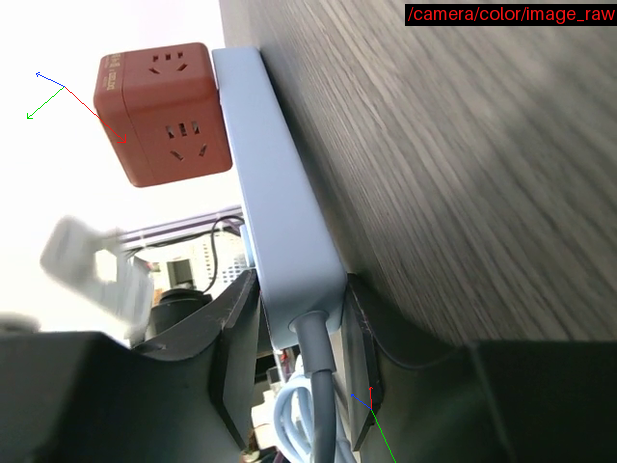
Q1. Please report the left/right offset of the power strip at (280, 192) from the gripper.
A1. Left: 0.008 m

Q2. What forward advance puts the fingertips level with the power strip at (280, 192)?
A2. 0.016 m

